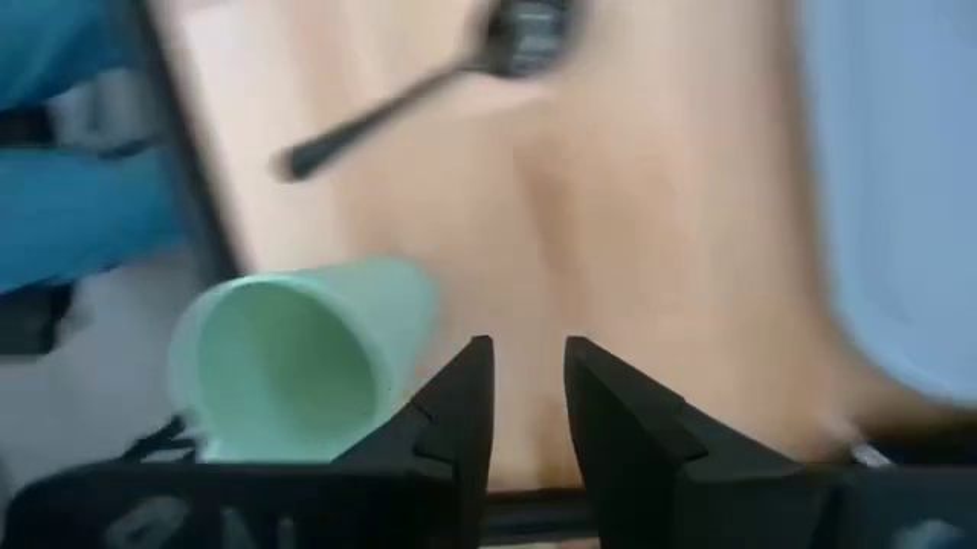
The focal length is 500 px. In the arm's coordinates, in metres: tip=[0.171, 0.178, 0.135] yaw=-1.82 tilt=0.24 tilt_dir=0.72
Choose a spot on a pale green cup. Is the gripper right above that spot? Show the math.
Pale green cup: at (299, 343)
Spot straight below the gripper: (565, 249)
Offset right in the picture ≈ -0.110 m
Offset up in the picture ≈ -0.035 m
Picture right, in the arm's axes = (cos(yaw), sin(yaw)) = (cos(-1.82), sin(-1.82)) = (-0.247, -0.969)
Picture up, in the arm's axes = (-sin(yaw), cos(yaw)) = (0.969, -0.247)
Move = offset right * picture right + offset up * picture up = -0.110 * (-0.247, -0.969) + (-0.035) * (0.969, -0.247) = (-0.007, 0.115) m
New position = tip + move = (0.171, 0.178) + (-0.007, 0.115) = (0.164, 0.293) m
Distance to move = sqrt((-0.007)^2 + 0.115^2) = 0.115 m
Lined up (within 0.02 m)? 0.115 >= 0.02, so no
